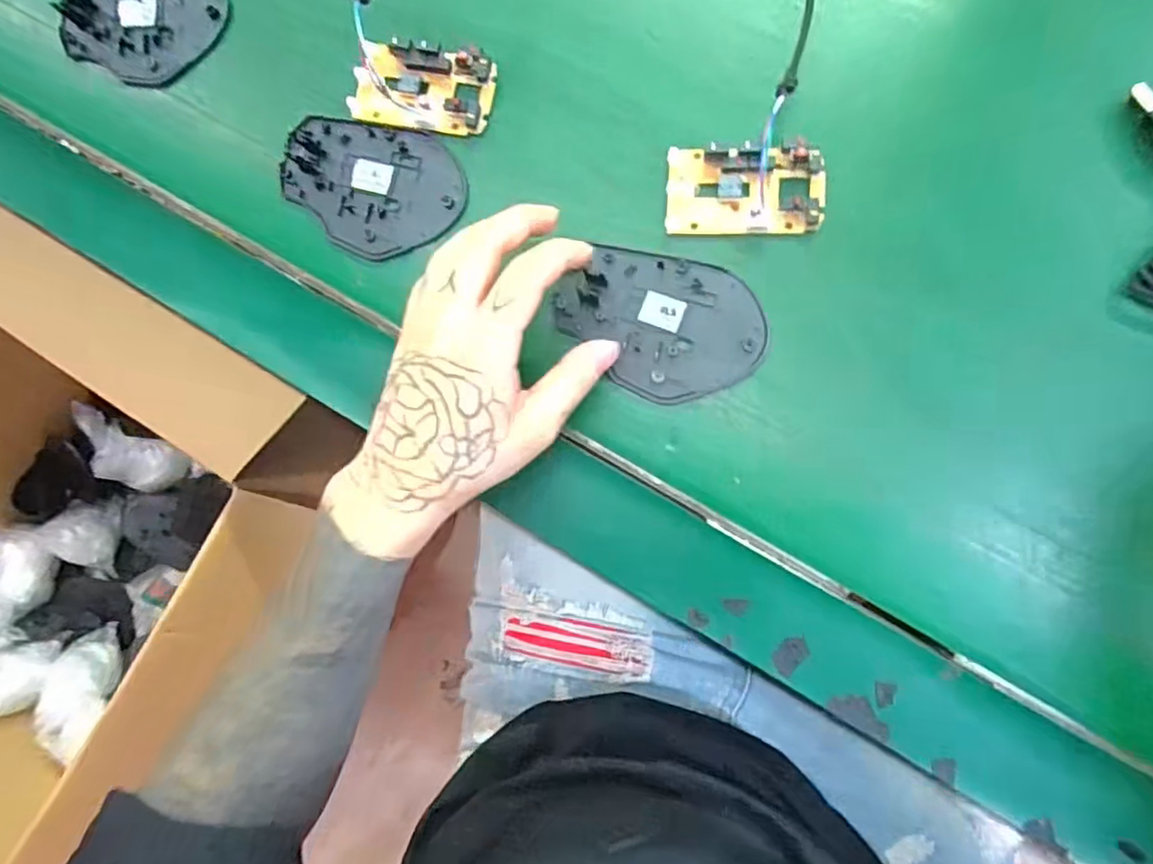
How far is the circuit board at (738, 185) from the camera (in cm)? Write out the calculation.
Endpoints: (665, 190), (827, 188)
True size: about 8.3 cm
Size in the image = sqrt((827 - 665)^2 + (190 - 188)^2) = 162 px
Focal length: about 630 px
Distance = focal length * true size / size in the image = 630 * 8.3 / 162 = 32.3 cm
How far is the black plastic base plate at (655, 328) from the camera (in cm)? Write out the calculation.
Endpoints: (550, 305), (766, 348)
True size: about 11.4 cm
Size in the image = sqrt((766 - 550)^2 + (348 - 305)^2) = 220 px
Distance = focal length * true size / size in the image = 630 * 11.4 / 220 = 32.6 cm
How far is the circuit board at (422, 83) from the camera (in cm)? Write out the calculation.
Endpoints: (353, 75), (495, 98)
True size: about 8.0 cm
Size in the image = sqrt((495 - 353)^2 + (98 - 75)^2) = 144 px
Distance = focal length * true size / size in the image = 630 * 8.0 / 144 = 35.0 cm
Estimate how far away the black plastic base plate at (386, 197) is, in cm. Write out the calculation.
Endpoints: (280, 189), (468, 189)
True size: about 10.6 cm
Size in the image = 468 - 280 = 188 px
Distance = focal length * true size / size in the image = 630 * 10.6 / 188 = 35.5 cm
